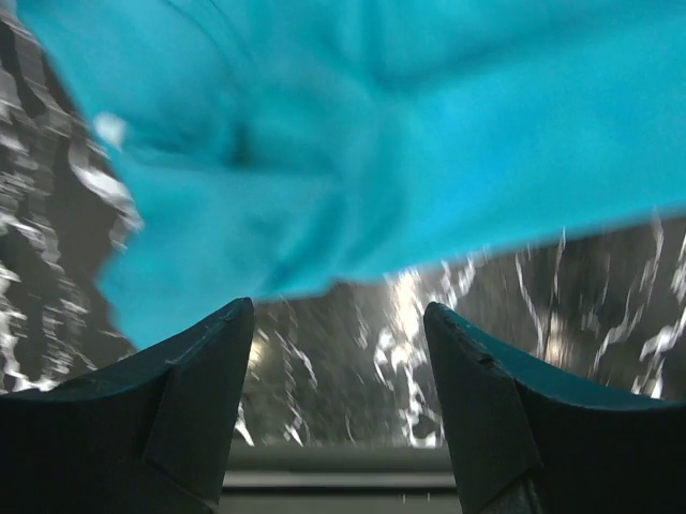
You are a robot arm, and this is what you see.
### Quick one: lateral offset from the jaws to the teal fabric located at column 315, row 144, in inches? Format: JSON Count left as positive.
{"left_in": 0.6}

### would 2 inches of forward travel leave the gripper short of the teal fabric located at column 315, row 144
Format: JSON
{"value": true}

